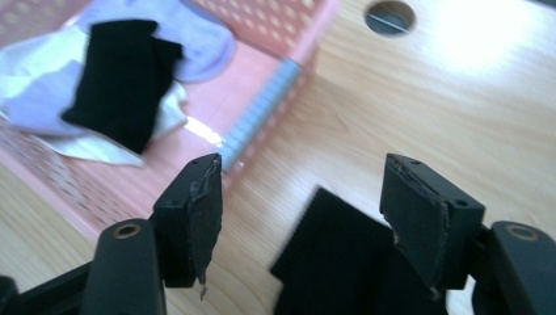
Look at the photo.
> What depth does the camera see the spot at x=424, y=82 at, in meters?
approx. 0.256 meters
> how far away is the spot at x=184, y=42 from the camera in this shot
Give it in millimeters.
approx. 282 millimeters
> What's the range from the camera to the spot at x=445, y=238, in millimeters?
approx. 69 millimeters
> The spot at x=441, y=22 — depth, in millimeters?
approx. 277 millimeters
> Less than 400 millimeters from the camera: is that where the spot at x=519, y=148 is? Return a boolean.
true
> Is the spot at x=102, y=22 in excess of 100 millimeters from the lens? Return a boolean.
true
